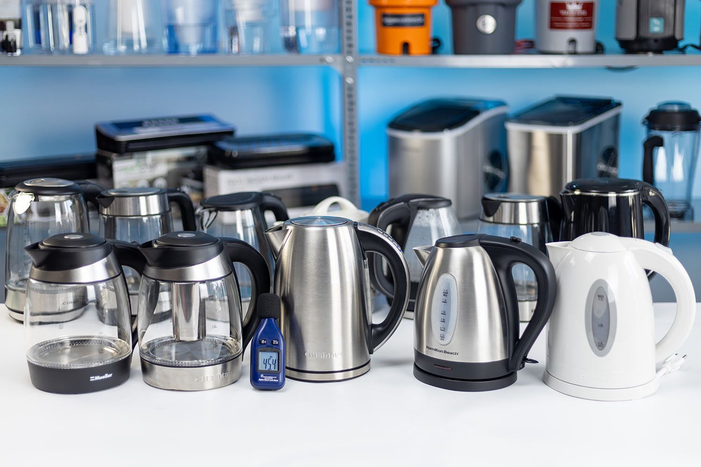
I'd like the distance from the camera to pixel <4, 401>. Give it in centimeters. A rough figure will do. It's roughly 172 centimeters from the lens.
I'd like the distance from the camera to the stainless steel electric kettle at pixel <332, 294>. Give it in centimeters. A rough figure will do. It's roughly 174 centimeters from the lens.
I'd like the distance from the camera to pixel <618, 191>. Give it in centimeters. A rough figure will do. It's roughly 200 centimeters from the lens.
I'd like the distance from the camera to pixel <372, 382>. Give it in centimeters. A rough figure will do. It's roughly 178 centimeters from the lens.
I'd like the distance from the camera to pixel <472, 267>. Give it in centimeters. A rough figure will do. It's roughly 171 centimeters from the lens.
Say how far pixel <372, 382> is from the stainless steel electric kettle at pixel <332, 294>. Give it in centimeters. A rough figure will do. Somewhere around 15 centimeters.
